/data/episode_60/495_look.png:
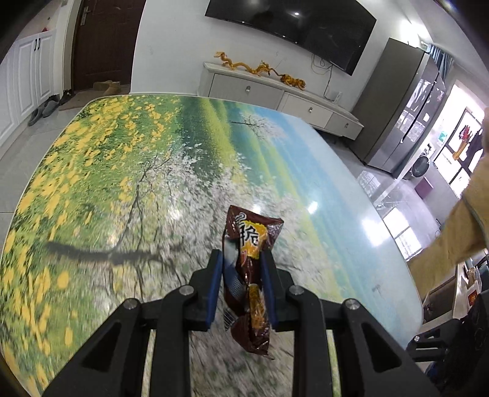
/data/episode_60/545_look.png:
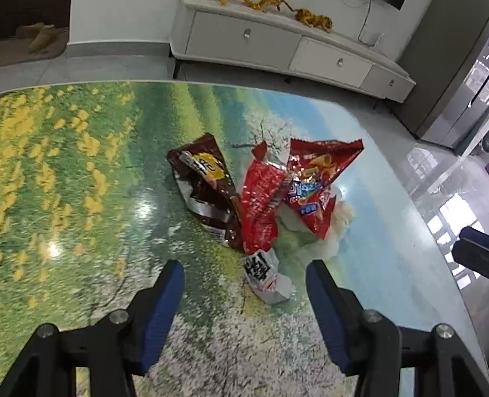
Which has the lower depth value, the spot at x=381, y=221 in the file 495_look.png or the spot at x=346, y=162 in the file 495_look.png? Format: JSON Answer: {"value": "spot at x=381, y=221 in the file 495_look.png"}
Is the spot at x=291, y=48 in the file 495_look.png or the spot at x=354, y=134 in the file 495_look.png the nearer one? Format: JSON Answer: {"value": "spot at x=291, y=48 in the file 495_look.png"}
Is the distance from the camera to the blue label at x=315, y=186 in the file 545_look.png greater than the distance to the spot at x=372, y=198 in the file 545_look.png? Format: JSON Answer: {"value": false}
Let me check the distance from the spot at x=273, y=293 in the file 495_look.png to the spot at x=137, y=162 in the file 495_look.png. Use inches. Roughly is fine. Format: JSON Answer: {"value_in": 8}
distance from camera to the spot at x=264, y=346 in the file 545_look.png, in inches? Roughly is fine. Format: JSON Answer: {"value_in": 6}
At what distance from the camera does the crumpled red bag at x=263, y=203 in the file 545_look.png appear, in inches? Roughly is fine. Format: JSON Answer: {"value_in": 7}
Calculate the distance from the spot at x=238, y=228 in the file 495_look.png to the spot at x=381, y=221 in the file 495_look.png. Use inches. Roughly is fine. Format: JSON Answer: {"value_in": 12}
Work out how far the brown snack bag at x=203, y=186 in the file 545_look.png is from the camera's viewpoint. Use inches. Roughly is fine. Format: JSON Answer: {"value_in": 8}
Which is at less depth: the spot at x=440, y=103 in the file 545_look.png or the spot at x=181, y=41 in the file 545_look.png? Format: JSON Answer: {"value": "spot at x=181, y=41 in the file 545_look.png"}
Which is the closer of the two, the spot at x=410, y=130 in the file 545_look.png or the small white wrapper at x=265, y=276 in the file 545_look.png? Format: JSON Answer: {"value": "small white wrapper at x=265, y=276 in the file 545_look.png"}
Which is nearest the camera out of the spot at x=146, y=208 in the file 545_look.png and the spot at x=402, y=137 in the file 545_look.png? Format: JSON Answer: {"value": "spot at x=146, y=208 in the file 545_look.png"}
